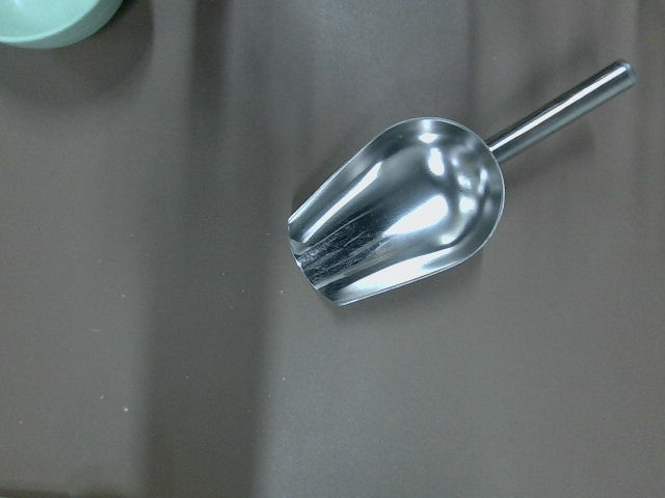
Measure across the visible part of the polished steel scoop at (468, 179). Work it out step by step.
Real span: about 8.2 cm
Opposite edges: (447, 119), (489, 238)
Span in pixels = sqrt((489 - 447)^2 + (238 - 119)^2) = 126 px
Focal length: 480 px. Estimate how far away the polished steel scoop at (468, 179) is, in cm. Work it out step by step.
Distance = focal length * real span / span in pixels = 480 * 8.2 / 126 = 31.2 cm
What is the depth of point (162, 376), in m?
0.352
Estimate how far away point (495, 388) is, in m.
0.348
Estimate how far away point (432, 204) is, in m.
0.322
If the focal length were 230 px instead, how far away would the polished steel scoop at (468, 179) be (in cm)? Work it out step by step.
Distance = focal length * real span / span in pixels = 230 * 8.2 / 126 = 15.0 cm
